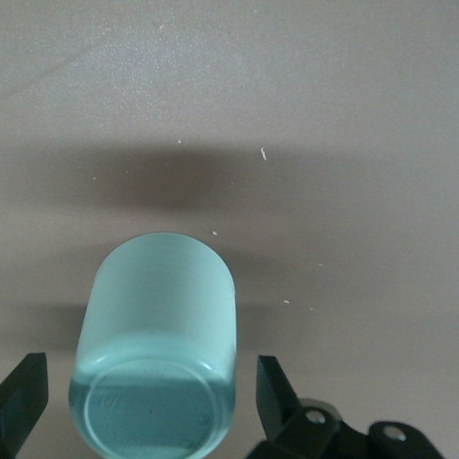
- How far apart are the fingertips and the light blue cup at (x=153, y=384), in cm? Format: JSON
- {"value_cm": 5.2}
